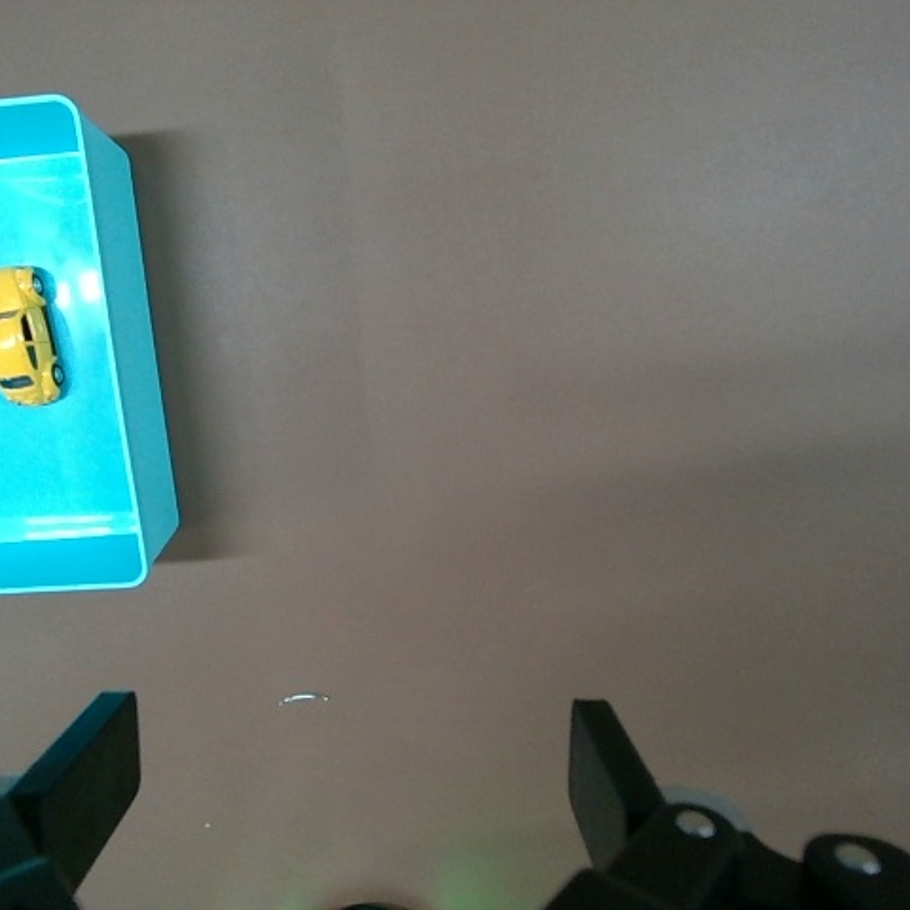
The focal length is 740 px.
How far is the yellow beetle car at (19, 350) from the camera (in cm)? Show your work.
Real size: about 10.4 cm
Edges: (1, 267), (31, 404)
Size in the image = sqrt((31 - 1)^2 + (404 - 267)^2) = 140 px
Depth = focal length * real size / size in the image = 740 * 10.4 / 140 = 55.0 cm
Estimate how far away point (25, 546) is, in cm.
59.9
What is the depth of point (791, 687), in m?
0.62
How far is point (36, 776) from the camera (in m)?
0.12
